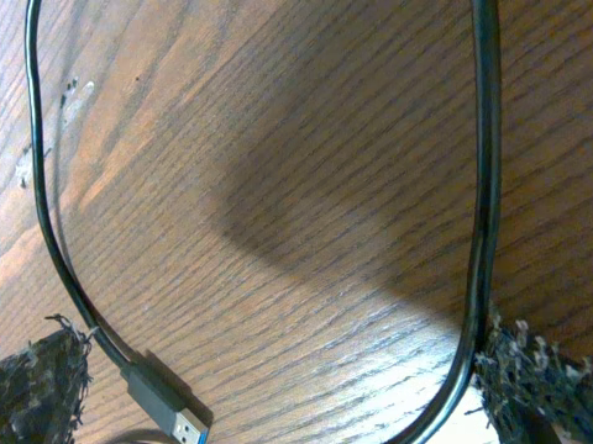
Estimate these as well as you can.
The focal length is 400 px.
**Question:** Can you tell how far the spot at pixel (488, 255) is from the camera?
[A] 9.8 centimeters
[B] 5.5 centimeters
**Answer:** A

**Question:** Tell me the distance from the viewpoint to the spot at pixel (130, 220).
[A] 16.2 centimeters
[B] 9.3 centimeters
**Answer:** A

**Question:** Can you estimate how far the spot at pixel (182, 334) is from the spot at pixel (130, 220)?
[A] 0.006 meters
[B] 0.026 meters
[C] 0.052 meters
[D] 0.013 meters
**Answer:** C

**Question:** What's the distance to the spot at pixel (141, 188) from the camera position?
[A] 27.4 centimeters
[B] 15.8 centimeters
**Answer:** B

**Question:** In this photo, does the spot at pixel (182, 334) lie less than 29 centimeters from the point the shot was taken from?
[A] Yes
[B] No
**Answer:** A

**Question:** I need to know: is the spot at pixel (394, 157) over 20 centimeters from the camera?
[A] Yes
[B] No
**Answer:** B

